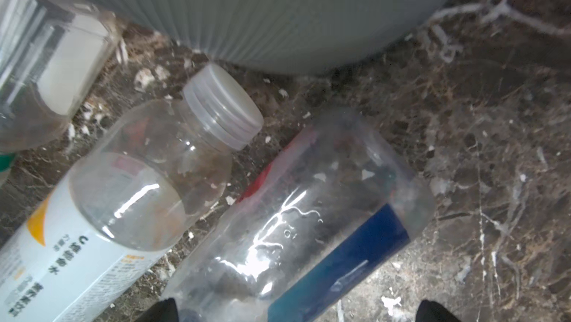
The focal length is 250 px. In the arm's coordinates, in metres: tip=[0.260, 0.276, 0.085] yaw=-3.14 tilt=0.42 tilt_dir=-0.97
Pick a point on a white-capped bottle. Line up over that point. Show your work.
White-capped bottle: pixel (126, 200)
Where the gripper would land: (299, 293)
Gap right in the image ≈ -0.084 m
Gap up in the image ≈ 0.034 m
Image right, in the arm's axes = (cos(yaw), sin(yaw)) = (cos(-3.14), sin(-3.14)) = (-1.000, -0.002)
Image up, in the arm's axes = (-sin(yaw), cos(yaw)) = (0.002, -1.000)
Move = gap right × image right + gap up × image up = -0.084 × (-1.000, -0.002) + 0.034 × (0.002, -1.000) = (0.084, -0.034) m
Goal = tip + move = (0.260, 0.276) + (0.084, -0.034) = (0.344, 0.242) m
Distance to move = √(0.084² + (-0.034)²) = 0.091 m
Lined up before the move (within 0.02 m)? 0.091 ≥ 0.02, so no
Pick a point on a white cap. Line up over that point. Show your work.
White cap: pixel (222, 106)
Where the gripper would land: (299, 293)
Gap right in the image ≈ -0.039 m
Gap up in the image ≈ 0.075 m
Image right, in the arm's axes = (cos(yaw), sin(yaw)) = (cos(-3.14), sin(-3.14)) = (-1.000, -0.002)
Image up, in the arm's axes = (-sin(yaw), cos(yaw)) = (0.002, -1.000)
Move = gap right × image right + gap up × image up = -0.039 × (-1.000, -0.002) + 0.075 × (0.002, -1.000) = (0.039, -0.075) m
Goal = tip + move = (0.260, 0.276) + (0.039, -0.075) = (0.299, 0.201) m
Distance to move = √(0.039² + (-0.075)²) = 0.085 m
Lined up before the move (within 0.02 m)? 0.085 ≥ 0.02, so no
